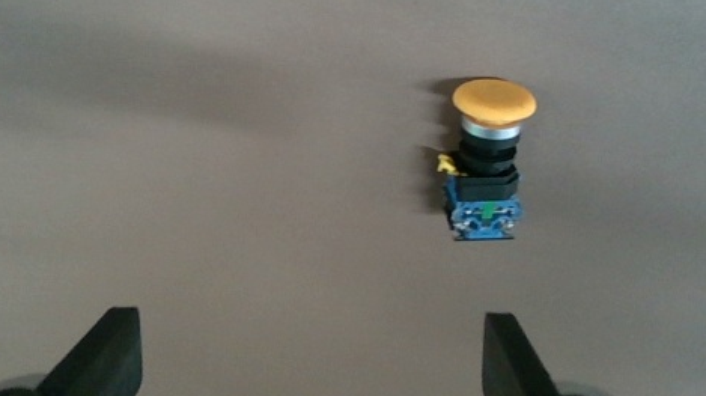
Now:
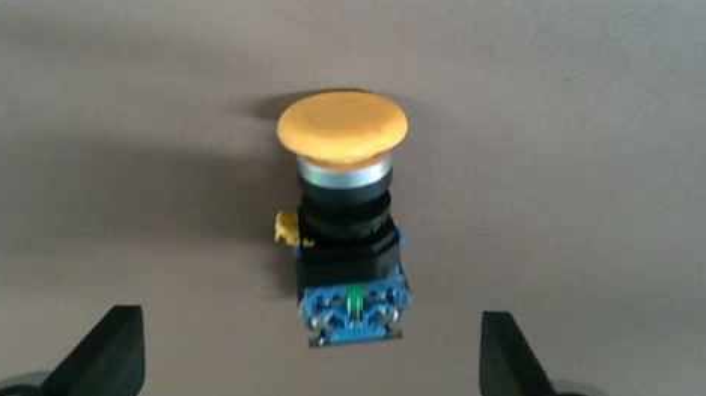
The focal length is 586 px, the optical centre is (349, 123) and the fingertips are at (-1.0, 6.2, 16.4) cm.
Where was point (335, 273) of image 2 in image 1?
[477, 194]
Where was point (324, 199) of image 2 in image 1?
[477, 145]
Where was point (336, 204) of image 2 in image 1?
[485, 148]
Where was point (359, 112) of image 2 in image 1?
[507, 93]
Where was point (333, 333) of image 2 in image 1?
[470, 233]
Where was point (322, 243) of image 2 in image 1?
[472, 174]
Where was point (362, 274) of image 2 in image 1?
[494, 196]
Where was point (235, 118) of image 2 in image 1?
[419, 91]
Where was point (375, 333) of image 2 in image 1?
[496, 235]
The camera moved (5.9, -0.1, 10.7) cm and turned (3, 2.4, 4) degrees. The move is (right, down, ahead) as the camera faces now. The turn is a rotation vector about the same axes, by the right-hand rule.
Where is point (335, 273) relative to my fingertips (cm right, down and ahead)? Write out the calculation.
Same point in image 1: (477, 194)
Lens distortion: small
With the camera's turn undone = (477, 194) rotated by (-3, -2.4, -4) degrees = (458, 216)
Shift in x = 458 - 335 = 123 px
Pixels from centre = 458 - 349 = 109 px
Depth = (focal length × move right - pixels from centre × move ahead) / shift = (586 × 5.9 - 109 × 10.7) / 123 = (3457.4 - 1166.3) / 123 = 2291.1 / 123 = 18.6 cm
Right of the camera = (x - centre x) × depth / focal length = (335 - 349) × 18.6 / 586 = -0.4 cm
Down from the camera = (y - centre y) × depth / focal length = (273 - 123) × 18.6 / 586 = 4.8 cm
From the fingertips = (right, down, depth) - fingertips = (-0.4, 4.8, 18.6) - (-1.0, 6.2, 16.4) = (0.6, -1.4, 2.2) cm
Between the fingers? no
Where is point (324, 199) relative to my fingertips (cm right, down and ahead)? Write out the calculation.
Same point in image 1: (477, 145)
Lens distortion: small
With the camera's turn undone = (477, 145) rotated by (-3, -2.4, -4) degrees = (454, 167)
Shift in x = 454 - 324 = 130 px
Pixels from centre = 454 - 349 = 105 px
Depth = (focal length × move right - pixels from centre × move ahead) / shift = (586 × 5.9 - 105 × 10.7) / 130 = (3457.4 - 1123.5) / 130 = 2333.9 / 130 = 18.0 cm
Right of the camera = (x - centre x) × depth / focal length = (324 - 349) × 18.0 / 586 = -0.8 cm
Down from the camera = (y - centre y) × depth / focal length = (199 - 123) × 18.0 / 586 = 2.3 cm
From the fingertips = (right, down, depth) - fingertips = (-0.8, 2.3, 18.0) - (-1.0, 6.2, 16.4) = (0.2, -3.9, 1.6) cm
Between the fingers? no
